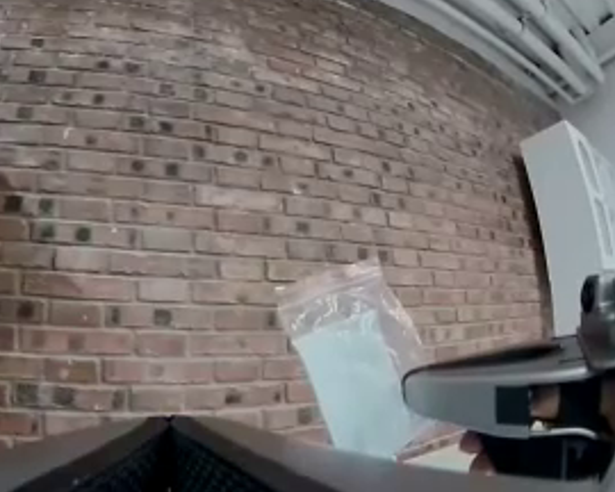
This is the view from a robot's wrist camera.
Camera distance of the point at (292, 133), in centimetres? Its depth is about 101.2 cm.
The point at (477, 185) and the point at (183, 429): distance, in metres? approx 1.657 m
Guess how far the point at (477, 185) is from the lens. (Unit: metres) 1.527 m.
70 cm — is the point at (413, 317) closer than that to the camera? No
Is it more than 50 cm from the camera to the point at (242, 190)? Yes
